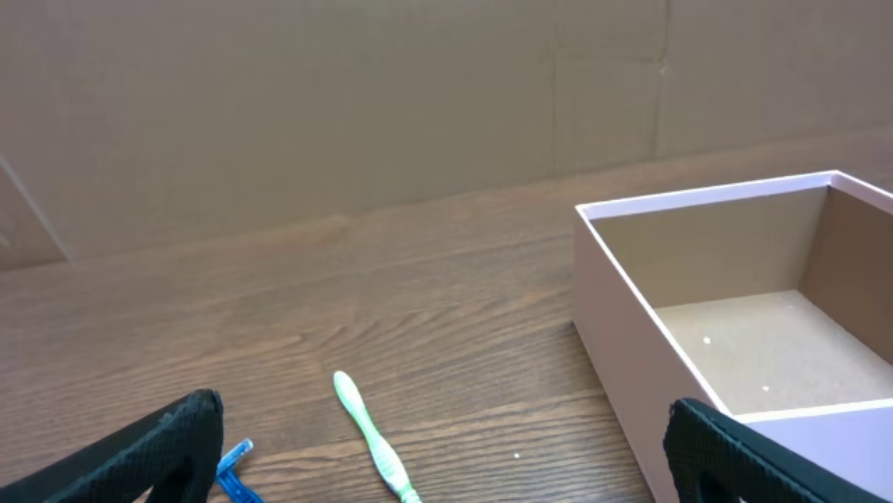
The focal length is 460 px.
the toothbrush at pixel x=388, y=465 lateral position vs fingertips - Left by 3.4 cm
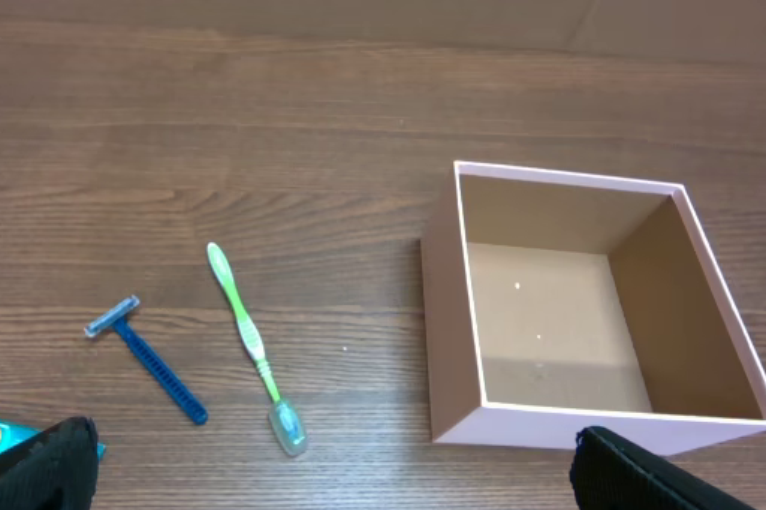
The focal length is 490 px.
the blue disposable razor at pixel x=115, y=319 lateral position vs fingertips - Left by 16.9 cm
